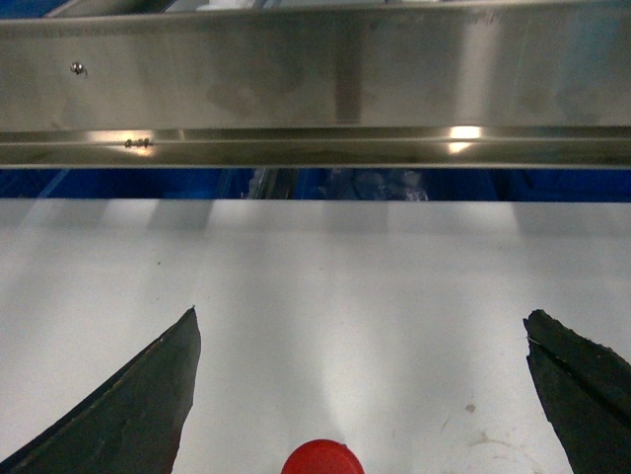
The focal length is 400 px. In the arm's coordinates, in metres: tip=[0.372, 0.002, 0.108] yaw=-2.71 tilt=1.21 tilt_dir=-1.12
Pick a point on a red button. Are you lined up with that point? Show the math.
Red button: pixel (318, 456)
Where the gripper would land if it went straight down: (361, 463)
Error right in the image ~ -0.019 m
Error up in the image ~ -0.008 m
Image right, in the arm's axes = (cos(yaw), sin(yaw)) = (cos(-2.71), sin(-2.71)) = (-0.908, -0.418)
Image up, in the arm's axes = (-sin(yaw), cos(yaw)) = (0.418, -0.908)
Move = error right * image right + error up * image up = -0.019 * (-0.908, -0.418) + (-0.008) * (0.418, -0.908) = (0.014, 0.015) m
New position = tip + move = (0.372, 0.002) + (0.014, 0.015) = (0.386, 0.017) m
Distance to move = sqrt(0.014**2 + 0.015**2) = 0.021 m
Lined up (within 0.02 m)? 0.021 >= 0.02, so no
